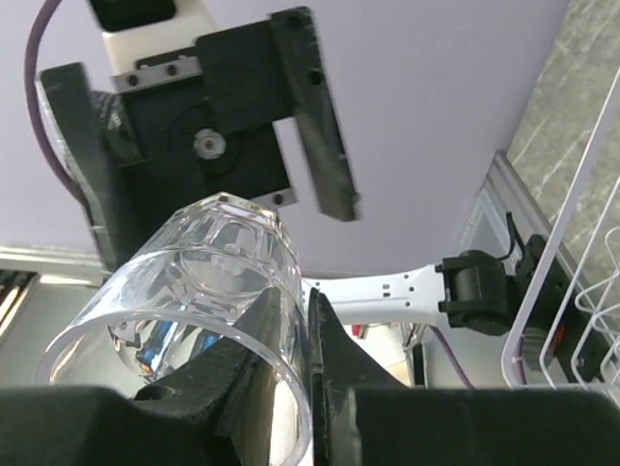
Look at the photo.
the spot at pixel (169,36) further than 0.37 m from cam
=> no
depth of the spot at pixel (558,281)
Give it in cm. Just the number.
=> 56.3
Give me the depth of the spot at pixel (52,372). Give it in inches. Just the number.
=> 4.3
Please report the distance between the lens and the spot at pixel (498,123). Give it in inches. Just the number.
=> 29.5
